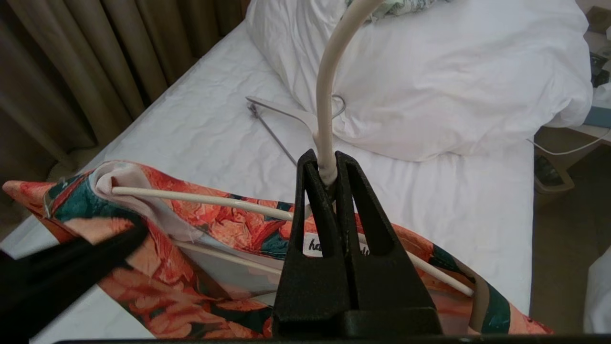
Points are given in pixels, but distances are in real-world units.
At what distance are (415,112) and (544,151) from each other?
0.818 metres

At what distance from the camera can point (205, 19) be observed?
5.807 ft

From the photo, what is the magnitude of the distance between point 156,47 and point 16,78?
0.579 m

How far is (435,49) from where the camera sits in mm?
791

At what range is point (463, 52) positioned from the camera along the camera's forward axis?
798mm

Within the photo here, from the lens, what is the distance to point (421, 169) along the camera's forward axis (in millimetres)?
919

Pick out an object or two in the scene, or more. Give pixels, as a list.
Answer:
- thin cream-white wire hanger (200, 198)

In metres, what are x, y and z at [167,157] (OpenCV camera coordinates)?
(-0.400, -0.044, 0.882)

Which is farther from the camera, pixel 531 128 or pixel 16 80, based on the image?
pixel 16 80

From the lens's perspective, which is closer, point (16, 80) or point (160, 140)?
point (160, 140)

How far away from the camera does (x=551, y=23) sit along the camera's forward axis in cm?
85.7

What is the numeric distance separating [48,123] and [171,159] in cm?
92.7

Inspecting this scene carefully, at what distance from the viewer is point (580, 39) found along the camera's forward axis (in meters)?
0.921

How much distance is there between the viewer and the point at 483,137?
88.0 centimetres

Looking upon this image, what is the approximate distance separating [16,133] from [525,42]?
1.819 metres

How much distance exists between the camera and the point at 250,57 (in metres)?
1.151

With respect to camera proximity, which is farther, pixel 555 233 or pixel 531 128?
pixel 555 233

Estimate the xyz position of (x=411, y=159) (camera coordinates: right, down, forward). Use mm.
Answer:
(313, -41, 921)
